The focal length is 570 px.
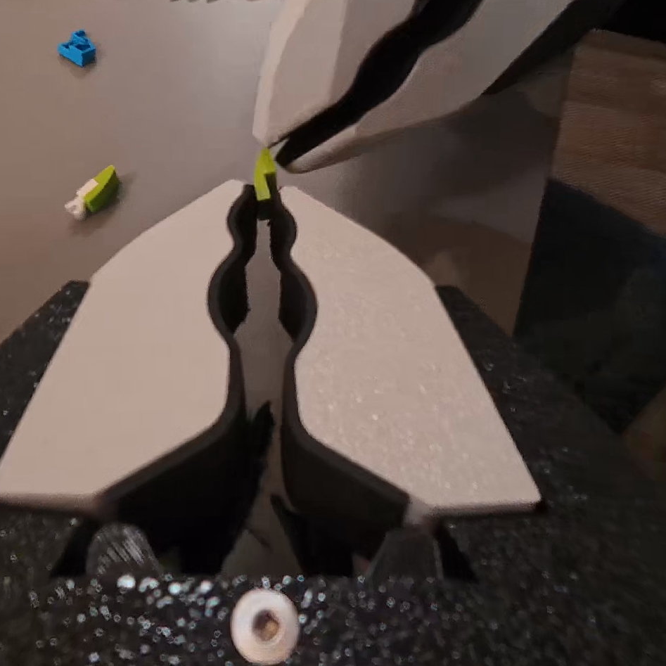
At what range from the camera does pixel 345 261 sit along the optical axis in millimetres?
101

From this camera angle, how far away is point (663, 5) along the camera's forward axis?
258mm

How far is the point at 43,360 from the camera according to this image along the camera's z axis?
0.078 metres

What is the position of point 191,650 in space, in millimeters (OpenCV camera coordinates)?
(-13, 26, 52)

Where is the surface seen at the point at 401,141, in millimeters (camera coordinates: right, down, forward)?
(24, -73, 205)

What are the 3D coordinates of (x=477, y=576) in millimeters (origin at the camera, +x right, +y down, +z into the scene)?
(13, 23, 65)

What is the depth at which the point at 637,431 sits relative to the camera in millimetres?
248

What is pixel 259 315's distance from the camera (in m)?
0.178

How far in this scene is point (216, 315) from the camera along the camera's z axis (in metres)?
0.090

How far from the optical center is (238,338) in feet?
0.574

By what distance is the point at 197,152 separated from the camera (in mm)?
201

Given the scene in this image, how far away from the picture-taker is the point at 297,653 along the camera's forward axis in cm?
5.4
